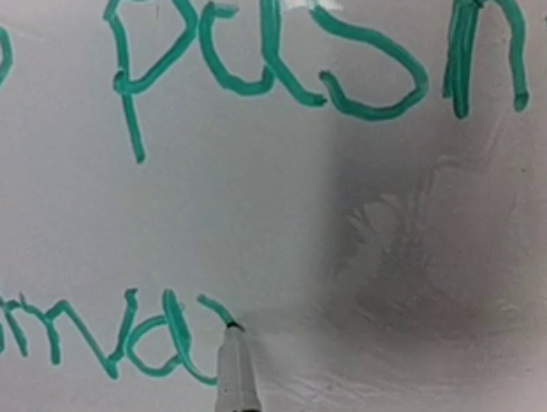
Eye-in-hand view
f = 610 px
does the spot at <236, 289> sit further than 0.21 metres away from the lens No.
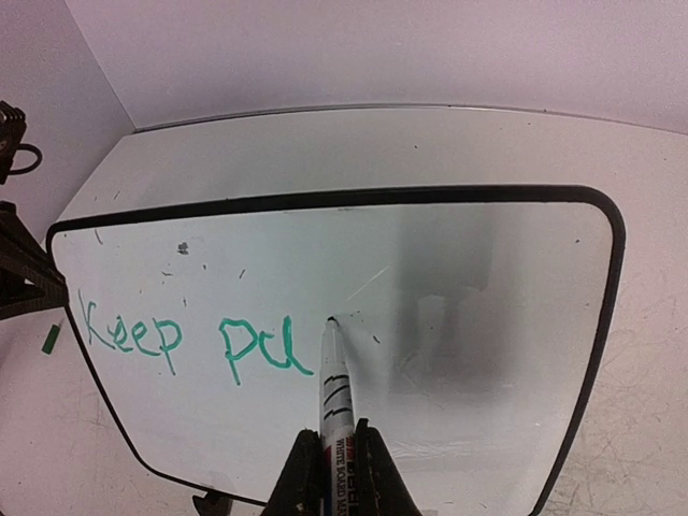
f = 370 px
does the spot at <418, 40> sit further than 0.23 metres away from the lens Yes.
